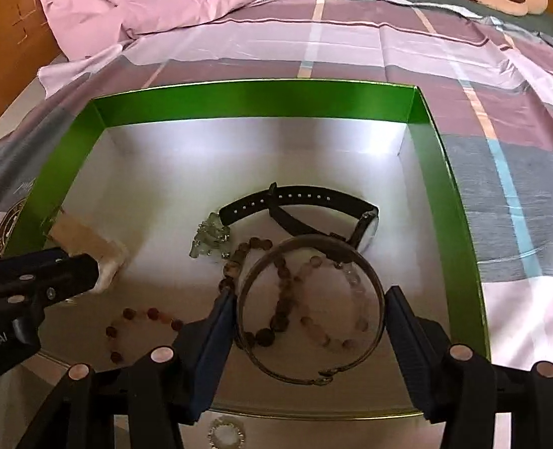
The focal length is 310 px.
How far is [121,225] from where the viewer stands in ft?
0.777

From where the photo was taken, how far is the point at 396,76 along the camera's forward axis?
0.324m

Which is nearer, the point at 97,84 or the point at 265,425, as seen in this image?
the point at 265,425

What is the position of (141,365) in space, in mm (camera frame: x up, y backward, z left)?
(-38, -73, 38)

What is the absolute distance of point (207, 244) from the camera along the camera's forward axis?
20.7cm

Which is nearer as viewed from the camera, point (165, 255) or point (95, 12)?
point (165, 255)

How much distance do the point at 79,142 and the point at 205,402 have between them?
0.239 m

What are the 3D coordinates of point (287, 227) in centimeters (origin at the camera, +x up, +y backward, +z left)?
(-0.2, -21.5, -0.8)

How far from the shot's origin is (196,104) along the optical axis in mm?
227

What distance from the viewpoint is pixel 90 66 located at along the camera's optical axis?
1.229 feet

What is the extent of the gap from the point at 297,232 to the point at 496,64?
16.87 inches

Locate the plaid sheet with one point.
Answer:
[544, 200]

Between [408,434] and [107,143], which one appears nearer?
[408,434]

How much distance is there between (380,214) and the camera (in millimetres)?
220

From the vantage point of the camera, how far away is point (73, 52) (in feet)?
1.216

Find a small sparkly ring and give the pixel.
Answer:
(226, 435)

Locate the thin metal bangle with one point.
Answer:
(311, 308)

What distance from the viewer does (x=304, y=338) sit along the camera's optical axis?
0.177m

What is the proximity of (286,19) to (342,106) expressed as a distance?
350mm
